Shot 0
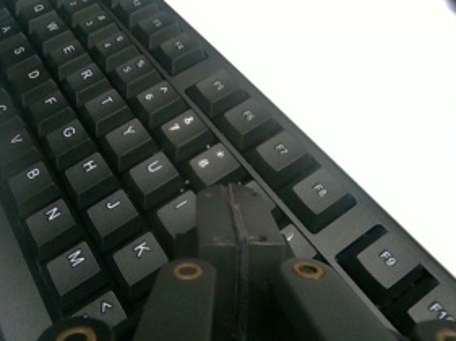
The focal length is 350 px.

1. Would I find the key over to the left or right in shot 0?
left
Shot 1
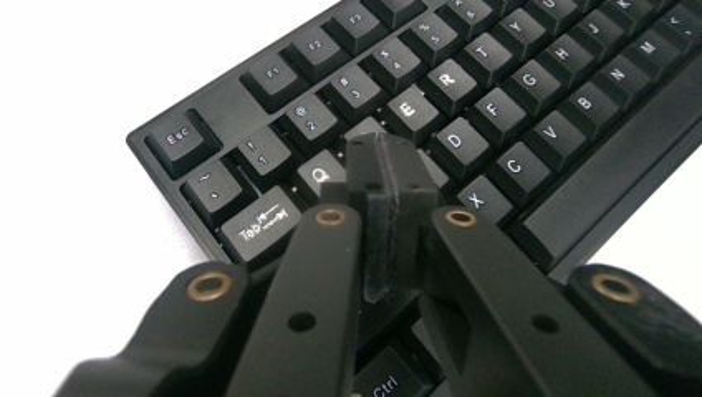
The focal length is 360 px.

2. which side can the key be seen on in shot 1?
left
